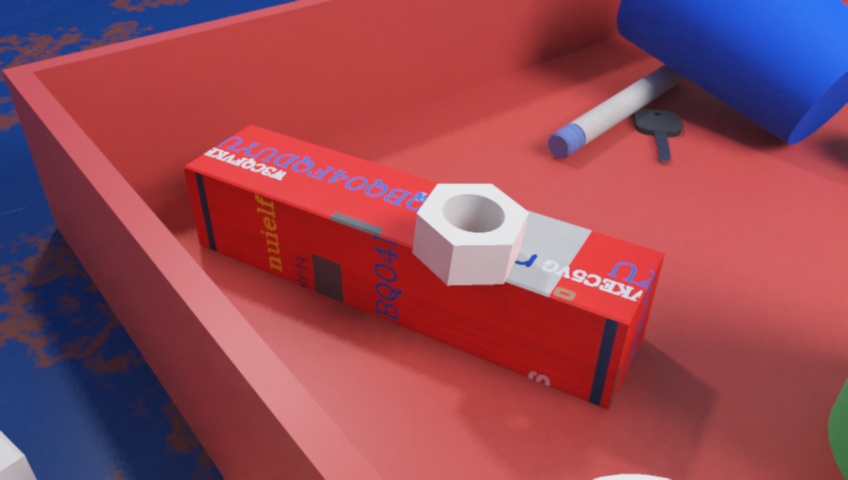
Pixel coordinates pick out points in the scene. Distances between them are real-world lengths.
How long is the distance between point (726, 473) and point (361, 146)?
0.238 meters

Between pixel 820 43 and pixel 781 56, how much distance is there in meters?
0.017

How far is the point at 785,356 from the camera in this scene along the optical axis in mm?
274

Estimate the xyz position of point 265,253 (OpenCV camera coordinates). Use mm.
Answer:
(-64, 5, 302)

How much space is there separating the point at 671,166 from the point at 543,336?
172 mm

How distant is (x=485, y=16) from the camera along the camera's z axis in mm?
431

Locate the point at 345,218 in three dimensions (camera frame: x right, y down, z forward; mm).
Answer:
(-28, -8, 271)

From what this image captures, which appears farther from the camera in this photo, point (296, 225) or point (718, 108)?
point (718, 108)

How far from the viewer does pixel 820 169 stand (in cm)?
38.0

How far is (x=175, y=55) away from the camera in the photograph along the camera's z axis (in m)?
0.327

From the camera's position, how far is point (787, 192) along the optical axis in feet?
1.190

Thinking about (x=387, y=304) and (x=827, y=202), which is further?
(x=827, y=202)

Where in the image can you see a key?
[659, 129]

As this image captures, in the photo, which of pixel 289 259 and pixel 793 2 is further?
pixel 793 2

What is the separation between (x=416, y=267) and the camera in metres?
0.263

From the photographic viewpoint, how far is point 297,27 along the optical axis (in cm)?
35.8

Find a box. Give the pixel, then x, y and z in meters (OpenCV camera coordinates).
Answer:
(371, 266), at (-0.019, 0.010, 0.274)

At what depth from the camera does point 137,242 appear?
0.207 meters

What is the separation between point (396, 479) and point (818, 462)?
0.437ft
